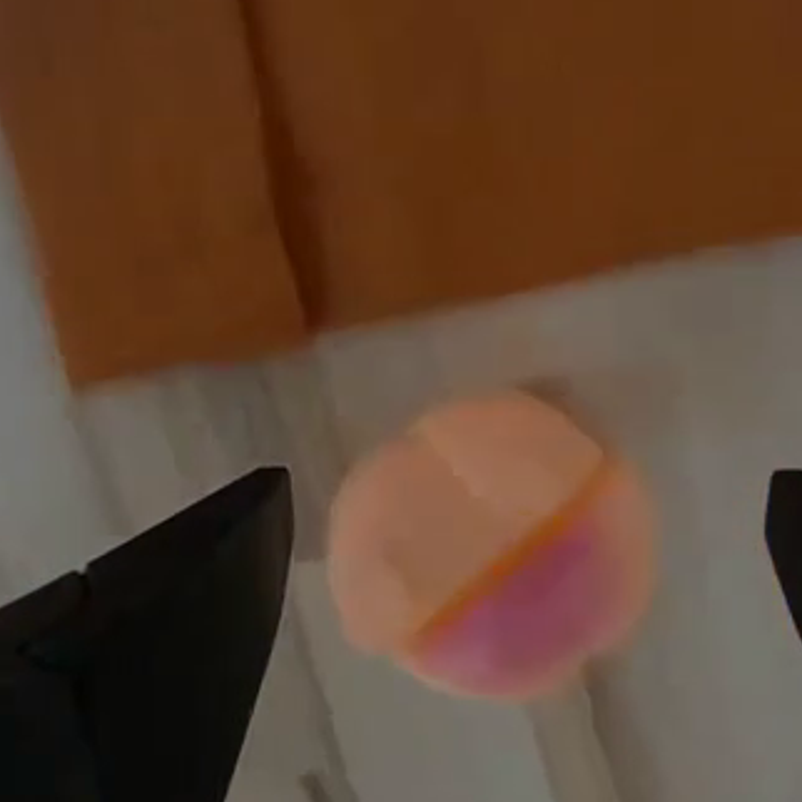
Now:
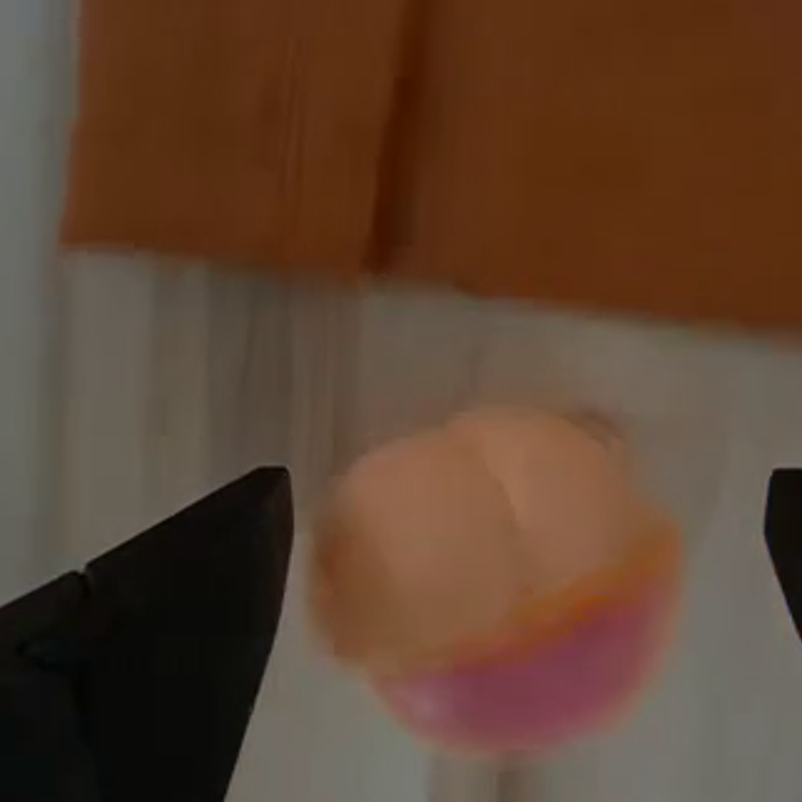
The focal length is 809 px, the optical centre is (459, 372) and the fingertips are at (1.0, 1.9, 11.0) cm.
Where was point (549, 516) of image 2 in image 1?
[497, 481]
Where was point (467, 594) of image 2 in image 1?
[453, 556]
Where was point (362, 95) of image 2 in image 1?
[252, 191]
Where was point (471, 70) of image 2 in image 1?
[329, 137]
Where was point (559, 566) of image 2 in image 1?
[519, 518]
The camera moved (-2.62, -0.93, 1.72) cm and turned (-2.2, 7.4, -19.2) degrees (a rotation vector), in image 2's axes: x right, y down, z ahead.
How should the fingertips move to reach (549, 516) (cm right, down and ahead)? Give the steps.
Same point in image 1: (497, 481)
Lens distortion: small
Without the rotation = (497, 481) rotated by (2.2, -7.4, 19.2) degrees = (361, 440)
Parallax in x = 361 − 549 = -188 px
Pixels from centre = 361 − 459 = -98 px
Depth = (focal length × move right − pixels from centre × move ahead) / parallax = (809 × (-2.62) − (-98) × 1.72) / (-188) = (-2119.58 − (-168.56)) / (-188) = -1951.02 / (-188) = 10.4 cm
Right of the camera = (x − centre x) × depth / focal length = (549 − 459) × 10.4 / 809 = 1.2 cm
Down from the camera = (y − centre y) × depth / focal length = (516 − 372) × 10.4 / 809 = 1.9 cm
From the fingertips = (right, down, depth) − fingertips = (1.2, 1.9, 10.4) − (1.0, 1.9, 11.0) = (0.2, 0.0, -0.6) cm
Between the fingers? yes
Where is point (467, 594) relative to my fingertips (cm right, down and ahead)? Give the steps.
Same point in image 1: (453, 556)
Lens distortion: small
Without the rotation = (453, 556) rotated by (2.2, -7.4, 19.2) degrees = (294, 497)
Parallax in x = 294 − 467 = -173 px
Pixels from centre = 294 − 459 = -165 px
Depth = (focal length × move right − pixels from centre × move ahead) / parallax = (809 × (-2.62) − (-165) × 1.72) / (-173) = (-2119.58 − (-283.8)) / (-173) = -1835.78 / (-173) = 10.6 cm
Right of the camera = (x − centre x) × depth / focal length = (467 − 459) × 10.6 / 809 = 0.1 cm
Down from the camera = (y − centre y) × depth / focal length = (594 − 372) × 10.6 / 809 = 2.9 cm
From the fingertips = (right, down, depth) − fingertips = (0.1, 2.9, 10.6) − (1.0, 1.9, 11.0) = (-0.9, 1.0, -0.4) cm
Between the fingers? yes
